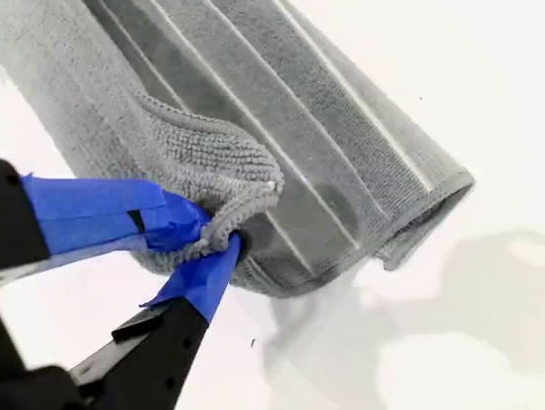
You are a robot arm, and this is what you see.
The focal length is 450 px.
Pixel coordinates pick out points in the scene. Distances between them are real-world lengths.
The point at (262, 379) and the point at (370, 265) are 9.6 cm apart.
Of the point at (392, 61) and the point at (262, 379), the more remote from the camera is the point at (262, 379).
Seen from the camera, the point at (523, 257) lies at a depth of 18.1 cm.
From the point at (411, 60) to the point at (366, 266) it is 9.4 cm.
